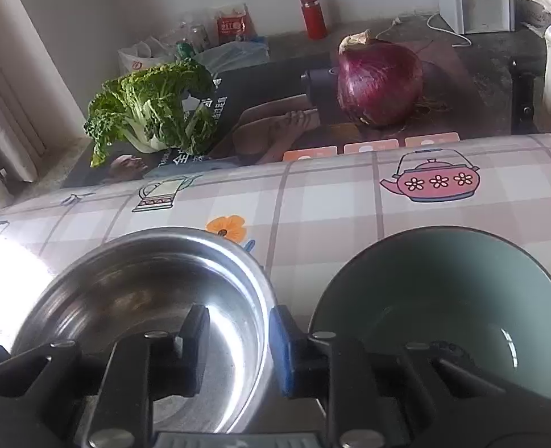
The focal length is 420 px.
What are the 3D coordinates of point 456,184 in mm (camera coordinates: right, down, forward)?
(132, -28, 288)

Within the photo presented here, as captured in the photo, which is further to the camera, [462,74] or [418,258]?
[462,74]

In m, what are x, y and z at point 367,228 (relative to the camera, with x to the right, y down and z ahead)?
(0.061, 0.003, 0.282)

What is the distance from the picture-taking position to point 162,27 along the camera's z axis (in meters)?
1.803

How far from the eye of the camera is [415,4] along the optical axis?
162.6 cm

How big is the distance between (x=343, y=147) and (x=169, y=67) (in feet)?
0.748

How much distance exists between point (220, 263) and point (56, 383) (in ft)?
0.560

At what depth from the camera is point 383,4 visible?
1648 mm

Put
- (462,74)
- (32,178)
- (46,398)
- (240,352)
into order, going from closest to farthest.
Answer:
(46,398) < (240,352) < (462,74) < (32,178)

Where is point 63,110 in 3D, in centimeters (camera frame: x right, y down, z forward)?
(-83.2, -45.2, 150.0)

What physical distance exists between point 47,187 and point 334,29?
4.427 ft

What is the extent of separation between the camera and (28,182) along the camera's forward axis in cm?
145.7

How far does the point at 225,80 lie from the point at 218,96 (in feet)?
0.156

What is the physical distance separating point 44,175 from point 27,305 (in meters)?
1.374

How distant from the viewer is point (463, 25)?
56.77 inches

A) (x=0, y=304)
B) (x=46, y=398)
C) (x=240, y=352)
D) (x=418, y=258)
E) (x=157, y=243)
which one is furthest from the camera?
(x=0, y=304)

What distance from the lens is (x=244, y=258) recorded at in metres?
0.227

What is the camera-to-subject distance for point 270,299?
0.203 meters

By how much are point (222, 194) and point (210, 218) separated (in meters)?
0.028

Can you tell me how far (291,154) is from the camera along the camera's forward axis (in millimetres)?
447

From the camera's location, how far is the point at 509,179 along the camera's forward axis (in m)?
0.278

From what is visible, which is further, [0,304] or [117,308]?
[0,304]
